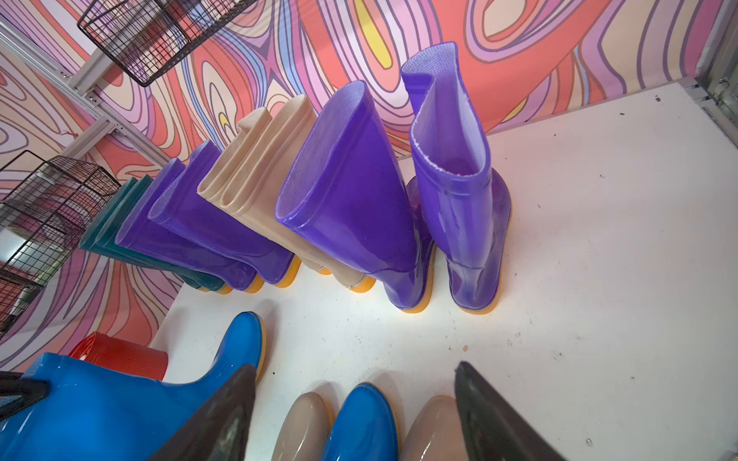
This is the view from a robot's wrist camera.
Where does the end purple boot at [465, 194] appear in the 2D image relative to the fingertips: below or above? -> above
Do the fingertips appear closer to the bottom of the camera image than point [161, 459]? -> no
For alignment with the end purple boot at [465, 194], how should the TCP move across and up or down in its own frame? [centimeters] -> 6.1 to the right; 3.9 up
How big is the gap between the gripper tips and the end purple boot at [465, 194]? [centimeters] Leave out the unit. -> 10.6
